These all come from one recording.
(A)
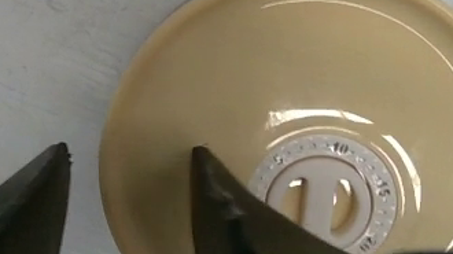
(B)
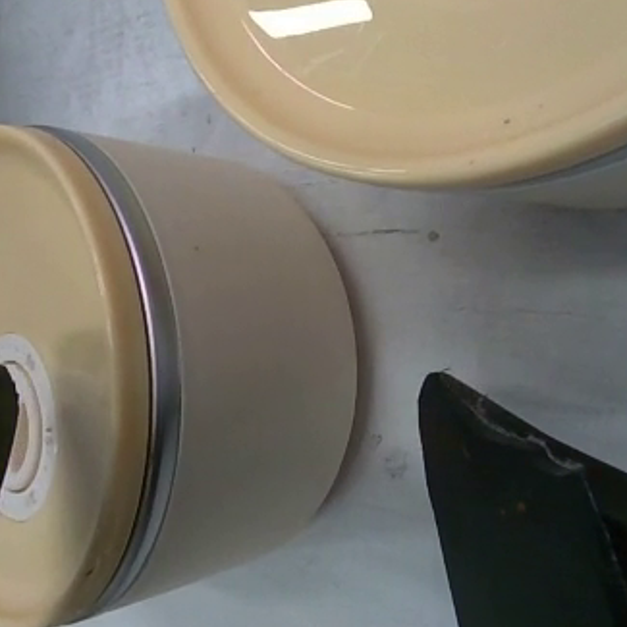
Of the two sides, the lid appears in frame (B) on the left.
